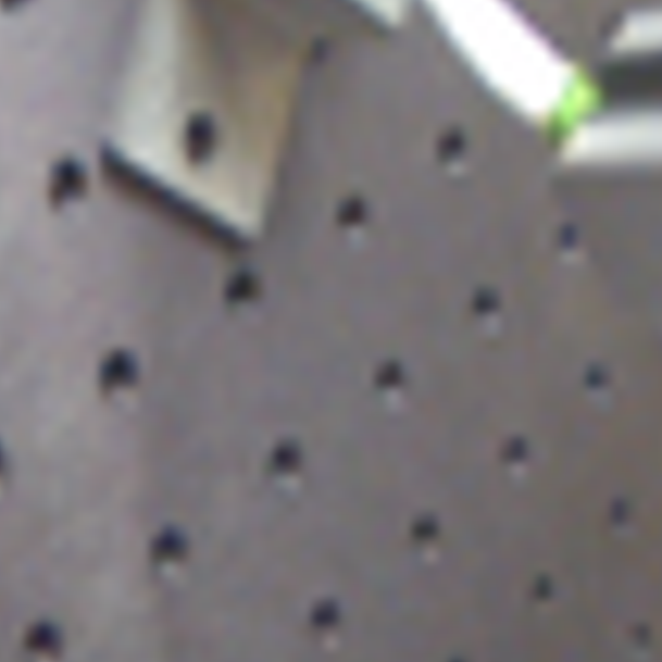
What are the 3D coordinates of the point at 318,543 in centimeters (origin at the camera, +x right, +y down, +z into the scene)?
(-0.2, 2.9, 23.8)

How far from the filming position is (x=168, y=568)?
0.22 m

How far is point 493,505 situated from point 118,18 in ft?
0.36

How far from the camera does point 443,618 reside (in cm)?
25.8

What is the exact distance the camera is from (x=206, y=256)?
0.22 meters

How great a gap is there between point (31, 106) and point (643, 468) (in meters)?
0.16

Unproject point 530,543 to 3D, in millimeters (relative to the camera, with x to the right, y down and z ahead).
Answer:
(41, 33, 270)

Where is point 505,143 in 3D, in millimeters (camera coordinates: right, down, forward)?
(34, -28, 257)

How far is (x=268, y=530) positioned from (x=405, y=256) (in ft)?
0.15

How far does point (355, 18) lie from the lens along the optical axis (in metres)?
0.20

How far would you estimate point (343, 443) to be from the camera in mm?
239

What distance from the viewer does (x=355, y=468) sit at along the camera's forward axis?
24.1cm

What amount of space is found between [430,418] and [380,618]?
0.03 m

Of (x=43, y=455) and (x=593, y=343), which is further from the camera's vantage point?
(x=593, y=343)

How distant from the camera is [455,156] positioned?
0.25m

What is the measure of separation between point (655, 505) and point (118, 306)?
14.1 centimetres

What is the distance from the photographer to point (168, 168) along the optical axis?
208mm

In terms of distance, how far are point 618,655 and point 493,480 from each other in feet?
0.18

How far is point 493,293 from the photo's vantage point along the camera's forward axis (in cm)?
25.8

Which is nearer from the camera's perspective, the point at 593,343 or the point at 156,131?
the point at 156,131
